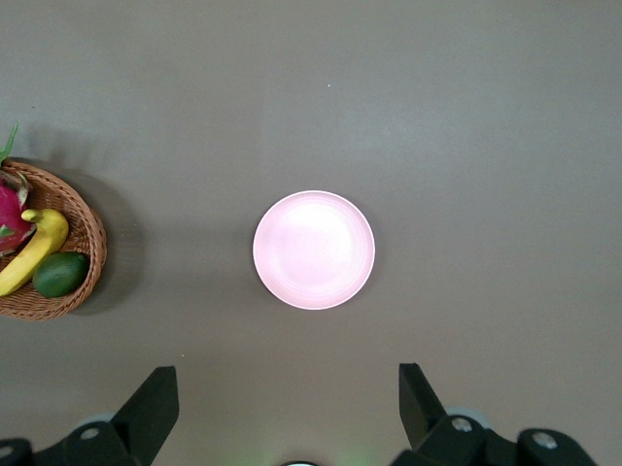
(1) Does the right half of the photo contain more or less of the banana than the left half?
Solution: less
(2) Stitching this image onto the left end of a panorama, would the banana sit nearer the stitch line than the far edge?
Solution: no
